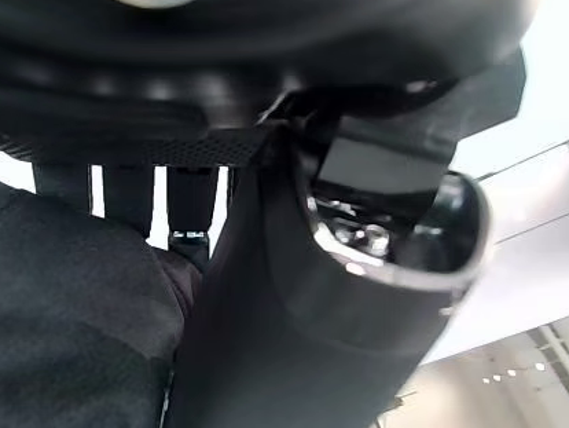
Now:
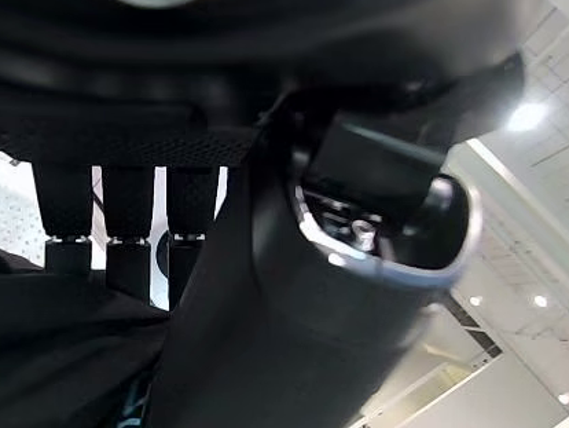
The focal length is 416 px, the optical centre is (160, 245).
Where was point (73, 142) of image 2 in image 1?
on the gripper
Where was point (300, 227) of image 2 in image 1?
moved
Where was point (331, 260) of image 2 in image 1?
moved
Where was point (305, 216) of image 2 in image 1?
moved
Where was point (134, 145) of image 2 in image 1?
on the gripper
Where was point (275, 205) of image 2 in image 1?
on the gripper
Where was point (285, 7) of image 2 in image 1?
on the gripper
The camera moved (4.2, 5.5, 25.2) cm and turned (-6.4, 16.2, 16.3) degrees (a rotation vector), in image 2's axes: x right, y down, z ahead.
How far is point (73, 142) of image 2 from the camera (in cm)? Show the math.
Same point in image 1: it moves with the camera, so can't triangulate
Depth by eye ≈ 7.6 cm
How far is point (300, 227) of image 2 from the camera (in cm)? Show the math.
Same point in image 1: it moved, so can't triangulate
Depth by eye ≈ 5.5 cm
